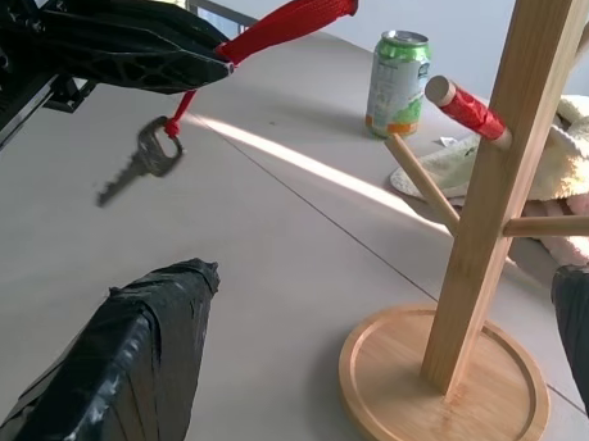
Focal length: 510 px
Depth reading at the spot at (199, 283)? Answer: 94 mm
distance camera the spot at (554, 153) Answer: 432 mm
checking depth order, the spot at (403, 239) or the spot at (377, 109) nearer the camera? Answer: the spot at (403, 239)
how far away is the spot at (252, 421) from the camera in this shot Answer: 294 mm
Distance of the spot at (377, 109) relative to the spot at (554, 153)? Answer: 233 mm
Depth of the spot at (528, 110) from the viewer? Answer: 189 mm
